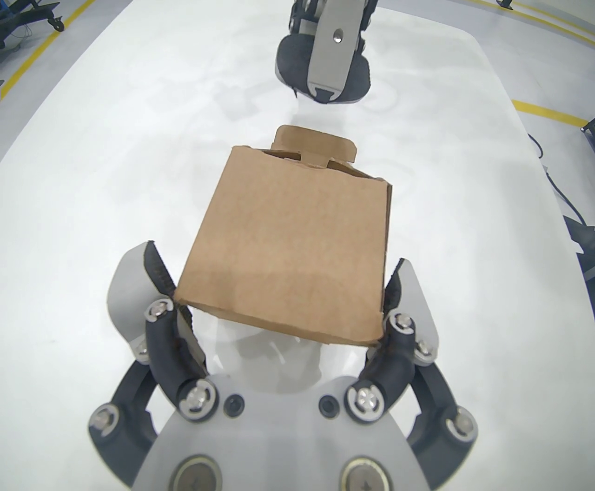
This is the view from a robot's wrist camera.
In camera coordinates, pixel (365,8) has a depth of 11 cm.
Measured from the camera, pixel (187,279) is 9 cm away.
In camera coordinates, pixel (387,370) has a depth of 7 cm.
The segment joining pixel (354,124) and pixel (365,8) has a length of 14 cm.
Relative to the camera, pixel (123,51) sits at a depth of 26 cm.
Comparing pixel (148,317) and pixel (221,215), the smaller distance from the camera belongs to pixel (148,317).
